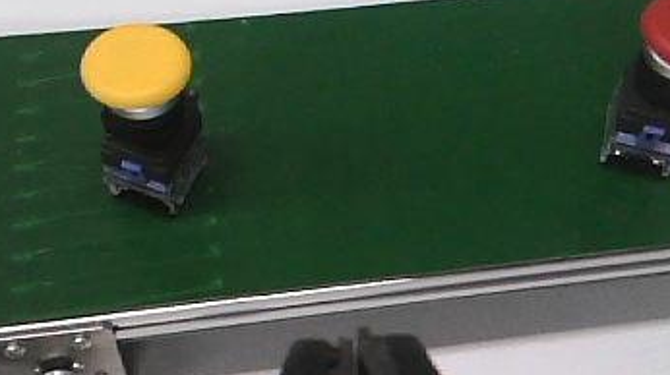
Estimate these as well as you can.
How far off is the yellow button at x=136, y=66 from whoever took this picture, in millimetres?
335 millimetres.

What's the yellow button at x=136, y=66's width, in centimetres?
3.8 centimetres.

